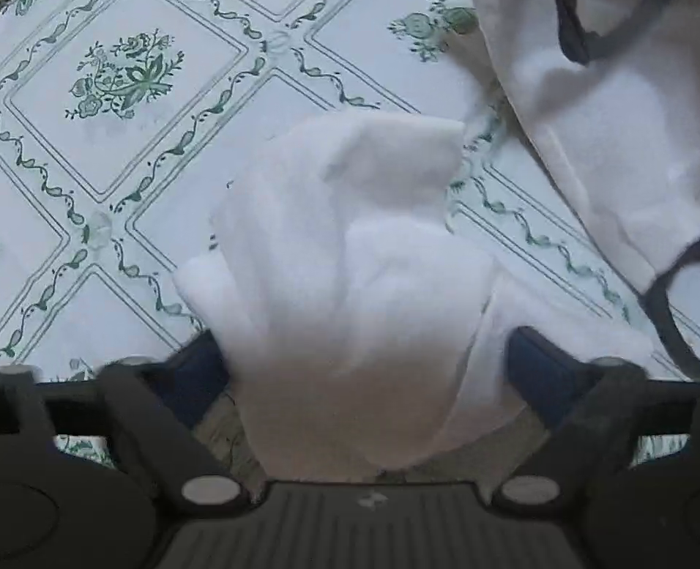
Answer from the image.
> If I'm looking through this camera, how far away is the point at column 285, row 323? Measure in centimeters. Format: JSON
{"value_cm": 12.6}
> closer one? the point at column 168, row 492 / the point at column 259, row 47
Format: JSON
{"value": "point at column 168, row 492"}
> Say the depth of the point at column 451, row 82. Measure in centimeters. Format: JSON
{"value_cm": 19.7}
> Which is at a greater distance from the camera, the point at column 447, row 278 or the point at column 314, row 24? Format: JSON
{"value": "point at column 314, row 24"}
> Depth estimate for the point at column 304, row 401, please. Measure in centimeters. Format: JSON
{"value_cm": 13.5}
